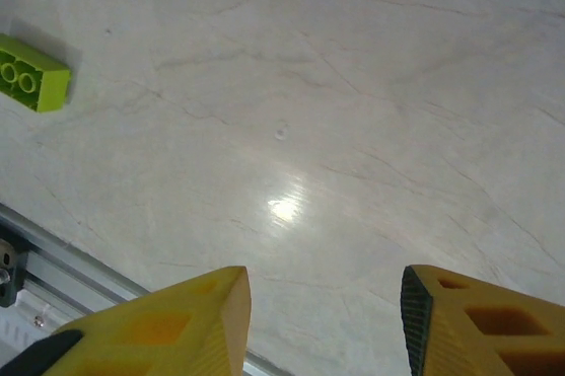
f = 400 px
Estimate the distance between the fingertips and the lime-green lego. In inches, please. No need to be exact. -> 10 in
